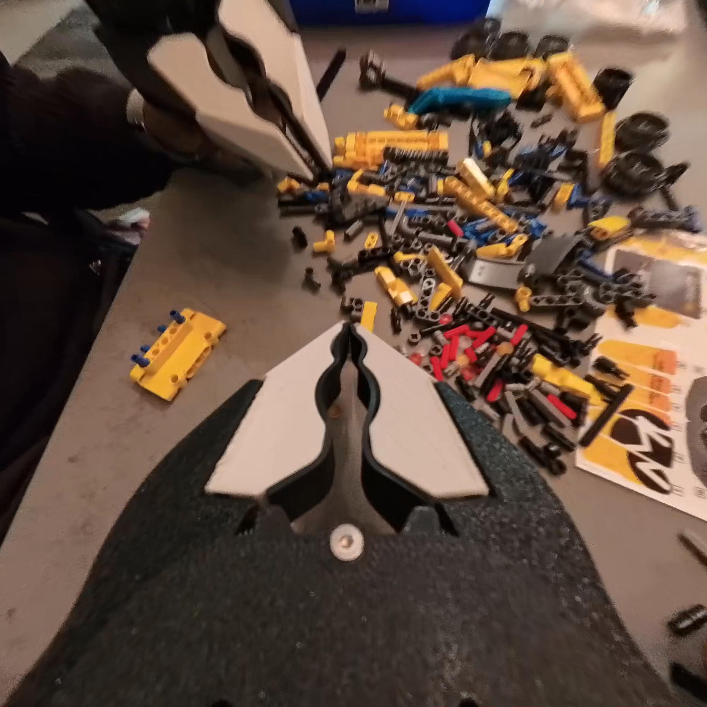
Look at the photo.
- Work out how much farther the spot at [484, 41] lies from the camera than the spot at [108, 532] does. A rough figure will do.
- ~7 in
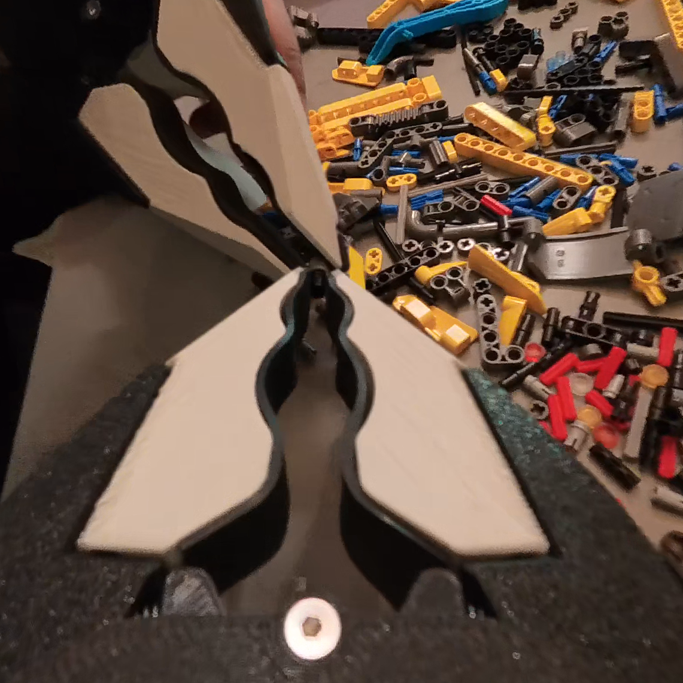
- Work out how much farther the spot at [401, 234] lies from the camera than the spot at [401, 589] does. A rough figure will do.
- ~6 in
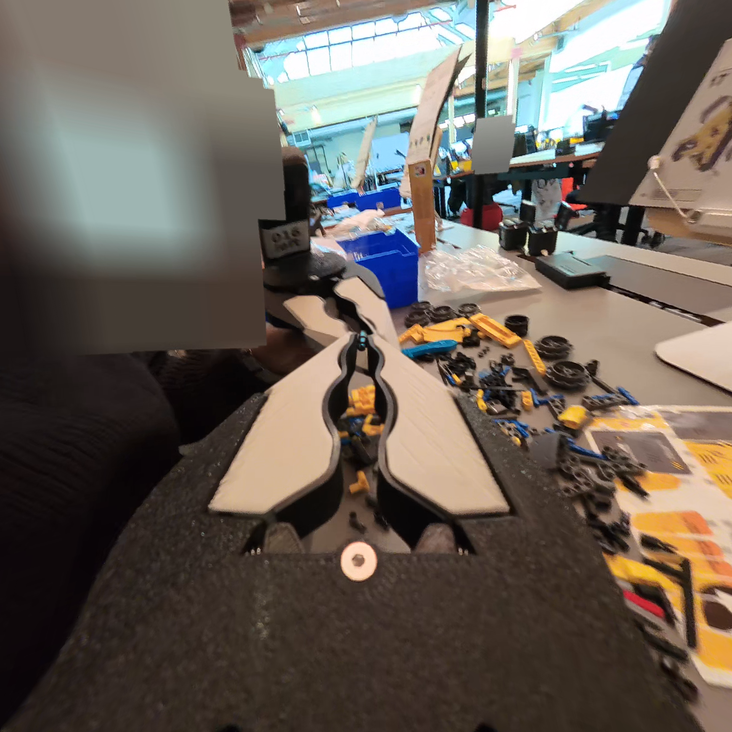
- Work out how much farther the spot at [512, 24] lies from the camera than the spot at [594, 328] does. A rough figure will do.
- ~176 in
